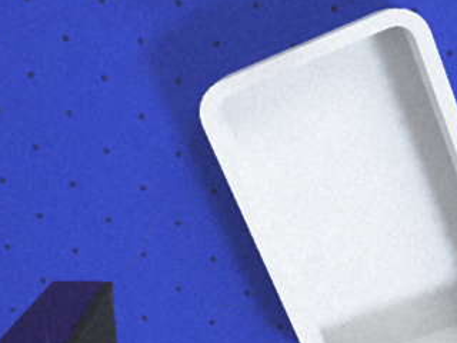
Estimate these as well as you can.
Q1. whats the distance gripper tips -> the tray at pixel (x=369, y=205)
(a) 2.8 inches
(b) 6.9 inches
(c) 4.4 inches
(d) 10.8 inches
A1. (a) 2.8 inches

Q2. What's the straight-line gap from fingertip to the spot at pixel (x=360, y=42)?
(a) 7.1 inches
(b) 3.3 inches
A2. (b) 3.3 inches

